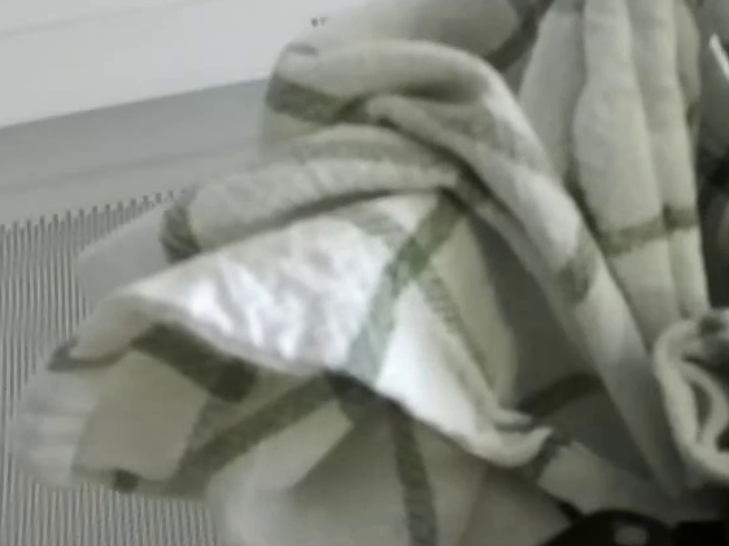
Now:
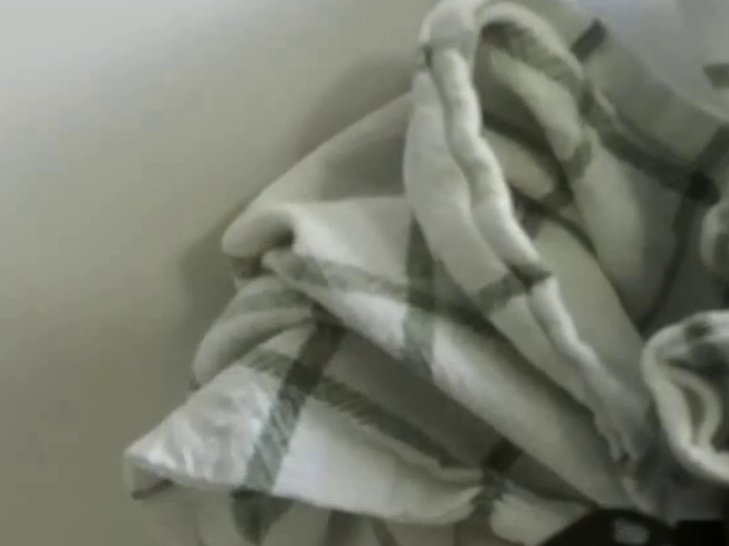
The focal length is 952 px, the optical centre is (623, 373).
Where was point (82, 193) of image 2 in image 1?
out of view
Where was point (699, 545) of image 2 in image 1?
on the gripper
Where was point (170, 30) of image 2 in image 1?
out of view
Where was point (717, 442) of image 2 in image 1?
moved
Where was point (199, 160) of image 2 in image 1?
out of view
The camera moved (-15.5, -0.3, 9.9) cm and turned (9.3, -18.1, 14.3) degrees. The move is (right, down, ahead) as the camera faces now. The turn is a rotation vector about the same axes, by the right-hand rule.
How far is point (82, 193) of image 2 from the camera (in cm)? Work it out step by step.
Match in image 1: out of view, so can't triangulate
Depth by eye: about 17.7 cm
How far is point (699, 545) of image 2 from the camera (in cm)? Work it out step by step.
Match in image 1: it moves with the camera, so can't triangulate
Depth by eye: about 12.8 cm
